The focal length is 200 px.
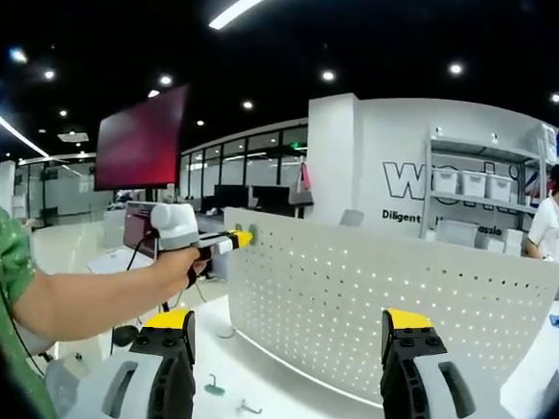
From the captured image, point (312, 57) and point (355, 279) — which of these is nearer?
point (355, 279)

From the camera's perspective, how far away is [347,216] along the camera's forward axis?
2426 mm

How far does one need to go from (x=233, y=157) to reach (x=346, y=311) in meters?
5.07

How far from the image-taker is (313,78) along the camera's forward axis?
2.76m

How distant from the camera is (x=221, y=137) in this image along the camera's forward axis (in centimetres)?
508.8

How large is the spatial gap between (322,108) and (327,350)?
114.69 inches

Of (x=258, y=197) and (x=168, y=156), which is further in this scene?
(x=258, y=197)

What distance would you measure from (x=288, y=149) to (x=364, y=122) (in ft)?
5.90

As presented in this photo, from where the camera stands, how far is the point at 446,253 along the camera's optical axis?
19.1cm

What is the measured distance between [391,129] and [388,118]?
6.97 inches

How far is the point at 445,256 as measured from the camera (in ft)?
0.63

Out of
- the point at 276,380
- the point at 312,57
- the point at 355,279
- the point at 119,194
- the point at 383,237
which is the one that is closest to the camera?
the point at 383,237

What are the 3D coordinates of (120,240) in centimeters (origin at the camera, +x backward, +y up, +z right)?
(-301.8, -54.7, -311.3)

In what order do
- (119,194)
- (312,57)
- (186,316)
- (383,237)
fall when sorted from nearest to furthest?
1. (186,316)
2. (383,237)
3. (312,57)
4. (119,194)

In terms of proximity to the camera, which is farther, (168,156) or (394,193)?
(394,193)

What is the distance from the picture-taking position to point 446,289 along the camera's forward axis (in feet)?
0.61

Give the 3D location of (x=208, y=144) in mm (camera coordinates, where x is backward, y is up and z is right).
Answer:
(-5505, 1929, -2092)

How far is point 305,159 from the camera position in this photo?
2842 millimetres

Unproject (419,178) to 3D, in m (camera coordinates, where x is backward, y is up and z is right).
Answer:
(-2.070, 0.406, 1.733)

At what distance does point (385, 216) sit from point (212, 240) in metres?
2.54

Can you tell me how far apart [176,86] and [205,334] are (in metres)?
0.80

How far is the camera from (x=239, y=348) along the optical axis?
1.466 feet

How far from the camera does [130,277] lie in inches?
8.99
